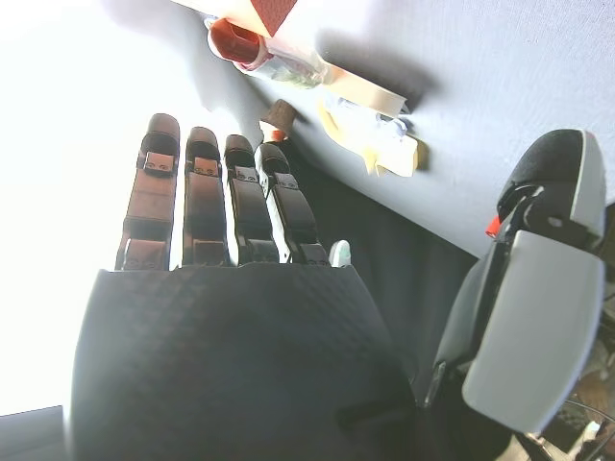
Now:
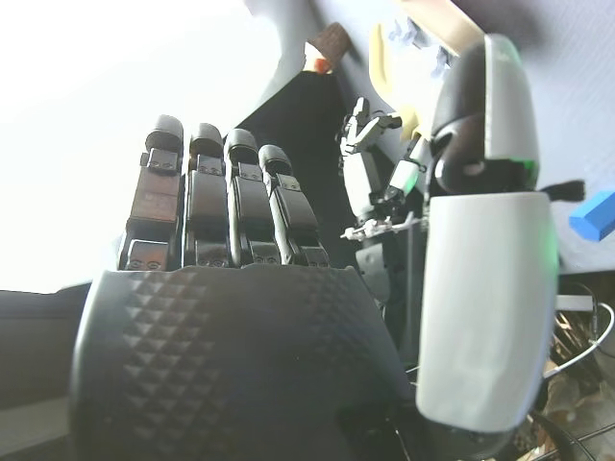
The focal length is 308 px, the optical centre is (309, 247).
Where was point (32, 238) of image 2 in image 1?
[57, 352]
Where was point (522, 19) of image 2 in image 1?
[418, 74]
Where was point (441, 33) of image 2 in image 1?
[365, 102]
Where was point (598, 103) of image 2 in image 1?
[491, 115]
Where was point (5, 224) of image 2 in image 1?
[31, 345]
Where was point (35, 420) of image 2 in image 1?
out of view
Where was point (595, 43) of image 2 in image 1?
[471, 80]
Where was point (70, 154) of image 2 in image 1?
[80, 265]
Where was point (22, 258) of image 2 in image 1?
[51, 374]
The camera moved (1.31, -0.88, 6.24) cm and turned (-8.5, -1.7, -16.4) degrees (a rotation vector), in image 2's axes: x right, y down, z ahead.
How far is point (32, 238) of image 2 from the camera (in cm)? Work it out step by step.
Match in image 1: (57, 352)
Lens distortion: too large to triangulate
Depth ≈ 55.7 cm
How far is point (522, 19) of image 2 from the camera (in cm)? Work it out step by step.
Match in image 1: (418, 74)
Lens distortion: too large to triangulate
Depth ≈ 21.9 cm
